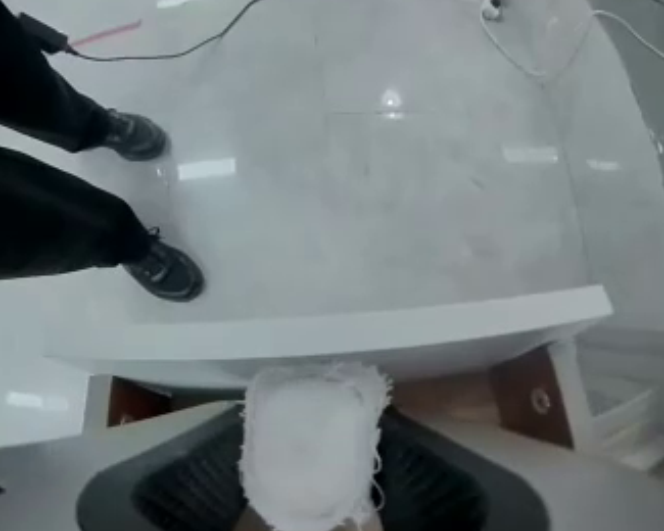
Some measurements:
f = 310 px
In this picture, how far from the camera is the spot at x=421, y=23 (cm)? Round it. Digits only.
74

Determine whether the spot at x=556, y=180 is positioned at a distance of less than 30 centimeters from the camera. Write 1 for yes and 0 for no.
0

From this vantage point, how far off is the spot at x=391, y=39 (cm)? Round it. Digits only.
73

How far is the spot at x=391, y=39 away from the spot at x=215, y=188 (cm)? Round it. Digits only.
63

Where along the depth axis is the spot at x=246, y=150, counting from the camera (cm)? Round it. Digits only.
69

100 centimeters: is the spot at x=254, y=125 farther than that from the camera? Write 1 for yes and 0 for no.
0

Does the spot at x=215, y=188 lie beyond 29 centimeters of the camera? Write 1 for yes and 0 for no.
1

